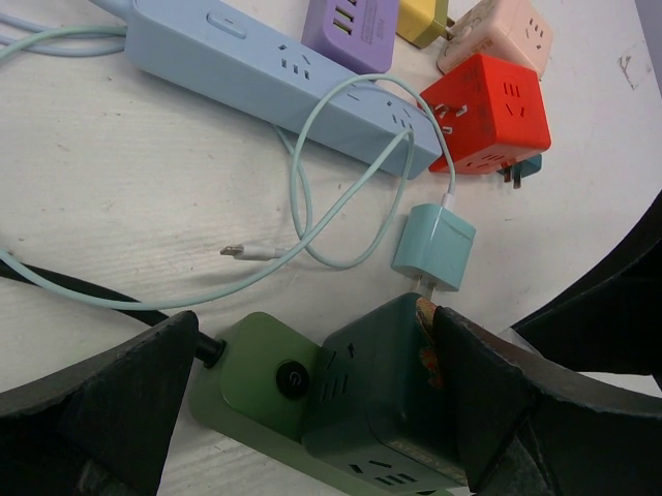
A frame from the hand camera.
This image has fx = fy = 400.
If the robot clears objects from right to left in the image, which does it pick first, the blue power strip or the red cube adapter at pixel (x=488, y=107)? the red cube adapter
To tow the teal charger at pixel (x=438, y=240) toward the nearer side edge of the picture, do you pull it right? yes
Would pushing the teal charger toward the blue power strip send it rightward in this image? no
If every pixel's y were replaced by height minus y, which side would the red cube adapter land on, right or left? right
